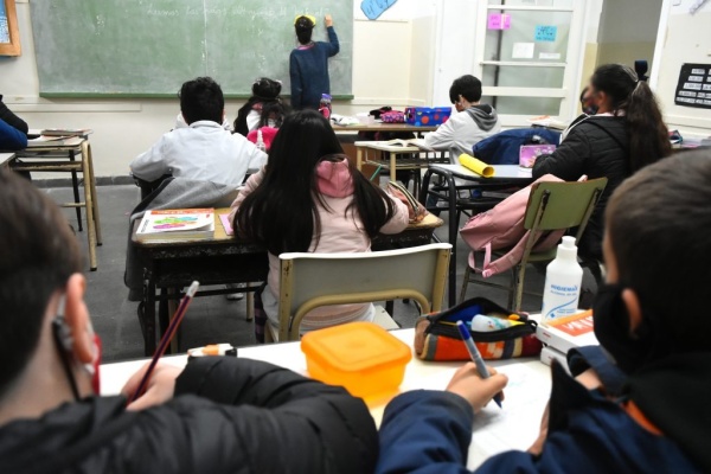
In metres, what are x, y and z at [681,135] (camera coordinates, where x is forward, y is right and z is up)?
(4.20, 2.39, 0.74)

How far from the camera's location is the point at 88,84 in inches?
227

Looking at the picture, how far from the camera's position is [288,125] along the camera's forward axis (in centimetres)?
179

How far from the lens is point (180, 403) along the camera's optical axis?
567mm

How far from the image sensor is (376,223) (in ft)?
6.24

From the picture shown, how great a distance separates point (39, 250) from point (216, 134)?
2260 mm

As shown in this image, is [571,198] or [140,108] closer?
[571,198]

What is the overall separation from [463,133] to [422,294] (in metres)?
2.67

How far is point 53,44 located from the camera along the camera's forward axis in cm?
556

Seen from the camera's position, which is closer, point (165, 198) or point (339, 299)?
point (339, 299)

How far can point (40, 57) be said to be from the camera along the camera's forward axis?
5.57m

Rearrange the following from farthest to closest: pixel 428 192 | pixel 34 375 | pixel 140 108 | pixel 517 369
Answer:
pixel 140 108 → pixel 428 192 → pixel 517 369 → pixel 34 375

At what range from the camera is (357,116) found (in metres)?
5.73

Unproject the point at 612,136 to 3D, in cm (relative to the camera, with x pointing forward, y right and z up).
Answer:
(262, 117, 46)

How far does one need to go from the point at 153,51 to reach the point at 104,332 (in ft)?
13.0

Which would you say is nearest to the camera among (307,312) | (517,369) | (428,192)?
(517,369)

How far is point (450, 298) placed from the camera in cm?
278

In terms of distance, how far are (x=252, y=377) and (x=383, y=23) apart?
6381 mm

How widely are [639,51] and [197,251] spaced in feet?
21.9

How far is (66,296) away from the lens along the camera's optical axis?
539 millimetres

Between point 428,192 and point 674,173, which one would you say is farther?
point 428,192

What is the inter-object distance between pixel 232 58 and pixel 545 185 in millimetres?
4589

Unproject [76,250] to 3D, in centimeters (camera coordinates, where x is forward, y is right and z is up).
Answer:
(58, -28, -1)
